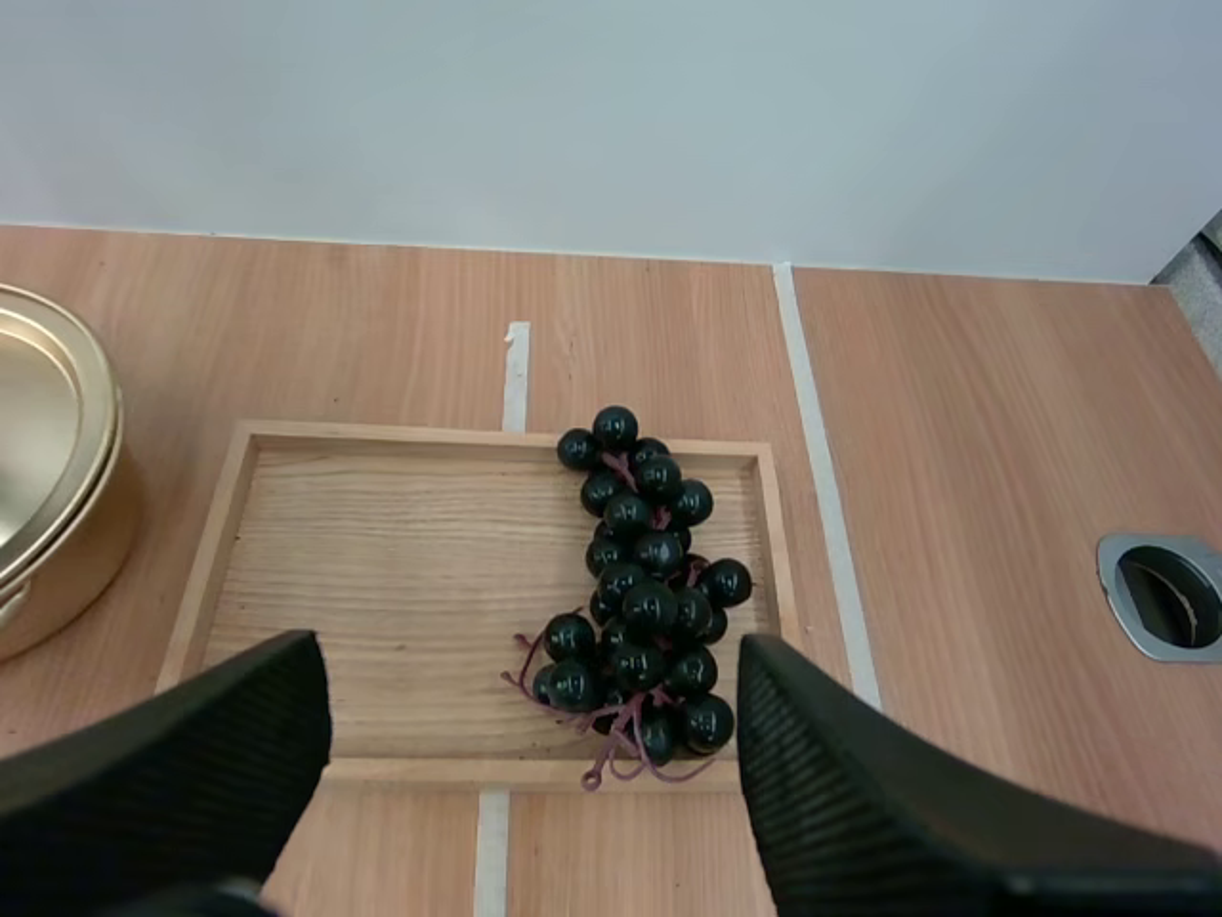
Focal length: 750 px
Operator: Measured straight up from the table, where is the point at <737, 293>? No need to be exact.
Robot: It's 0 inches up.
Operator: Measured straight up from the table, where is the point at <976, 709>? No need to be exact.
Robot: It's 0 inches up.
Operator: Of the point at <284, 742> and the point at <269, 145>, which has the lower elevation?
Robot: The point at <269, 145> is lower.
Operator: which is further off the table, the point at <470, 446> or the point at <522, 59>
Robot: It's the point at <522, 59>.
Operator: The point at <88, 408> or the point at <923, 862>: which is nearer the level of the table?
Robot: It's the point at <88, 408>.
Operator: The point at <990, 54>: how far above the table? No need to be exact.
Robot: Its height is 6 inches.
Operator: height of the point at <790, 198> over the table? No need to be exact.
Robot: It's 2 inches up.
